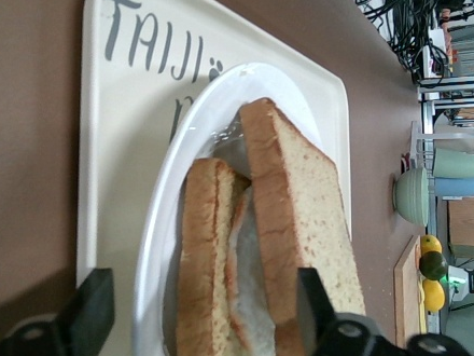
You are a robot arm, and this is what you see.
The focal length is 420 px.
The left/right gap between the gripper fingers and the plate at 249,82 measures 21 millimeters right.
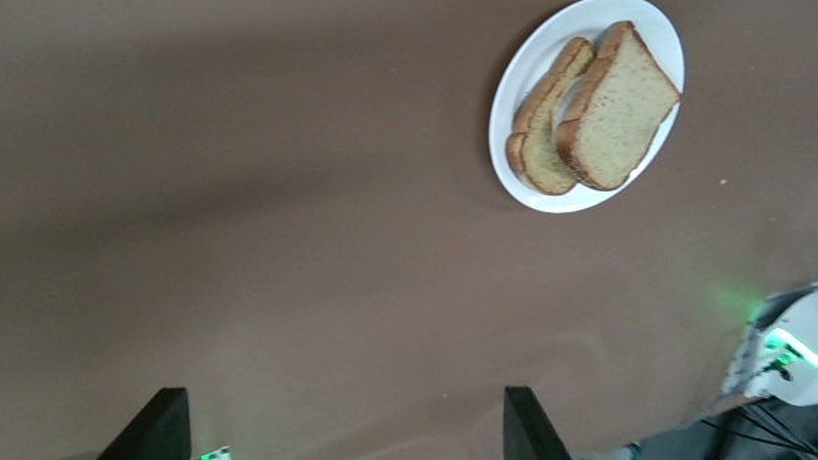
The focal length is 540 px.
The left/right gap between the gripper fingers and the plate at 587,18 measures 200 millimeters right.
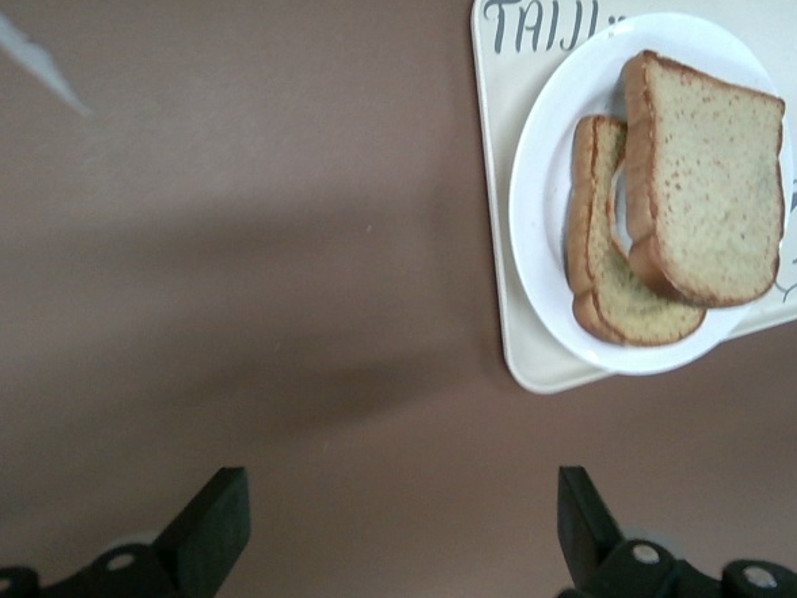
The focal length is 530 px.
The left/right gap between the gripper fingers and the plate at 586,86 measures 101 millimeters right.
